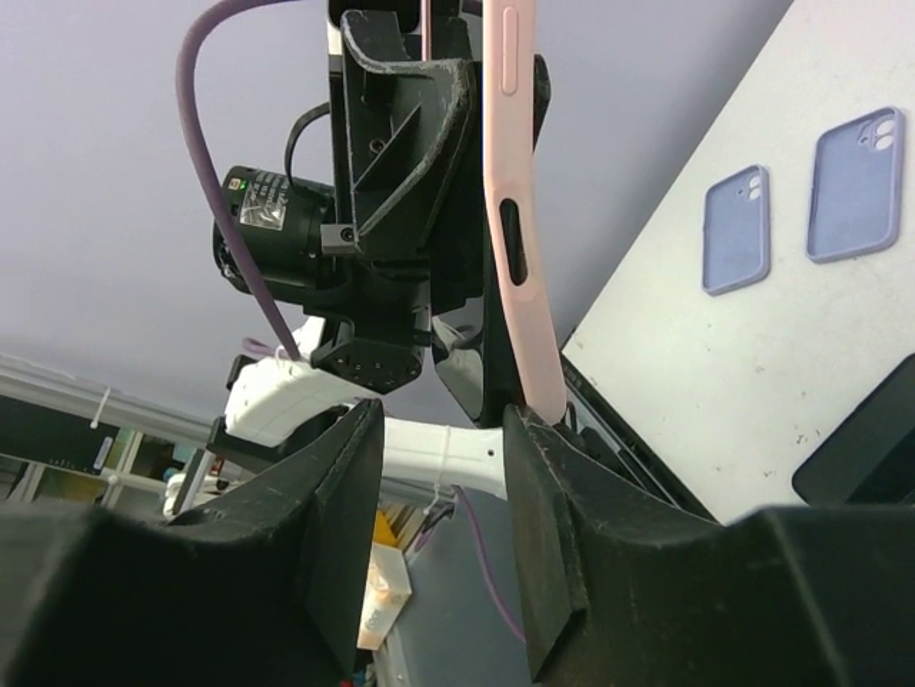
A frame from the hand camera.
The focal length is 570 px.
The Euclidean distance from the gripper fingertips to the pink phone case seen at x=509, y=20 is 4 in.
